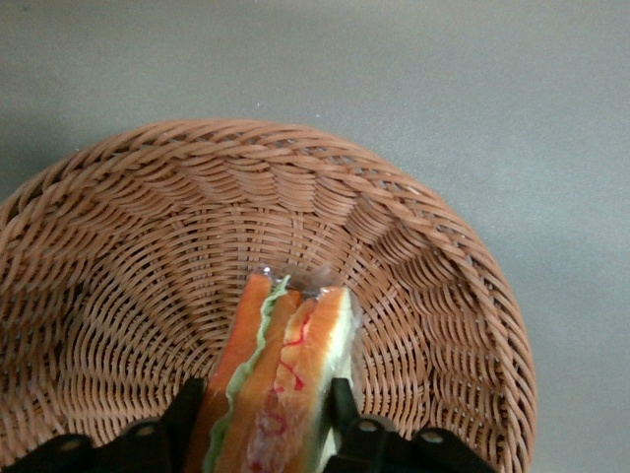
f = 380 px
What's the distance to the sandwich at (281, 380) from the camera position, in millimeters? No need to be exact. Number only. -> 136
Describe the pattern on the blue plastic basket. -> The basket isn't blue plastic; it is a brown woven one.
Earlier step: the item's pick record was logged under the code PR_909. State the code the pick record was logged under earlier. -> The pick record was logged under the code PR_909.
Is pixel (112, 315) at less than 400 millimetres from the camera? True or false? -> true
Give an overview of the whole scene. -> A round, brown woven basket rests on a plain grey surface. Inside its lower part is a clear-wrapped bread item with green and red details, positioned between two black gripper fingers.
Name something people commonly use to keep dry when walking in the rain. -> An umbrella
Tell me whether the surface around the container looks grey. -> Yes, it looks grey.
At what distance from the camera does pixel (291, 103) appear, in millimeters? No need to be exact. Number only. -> 208
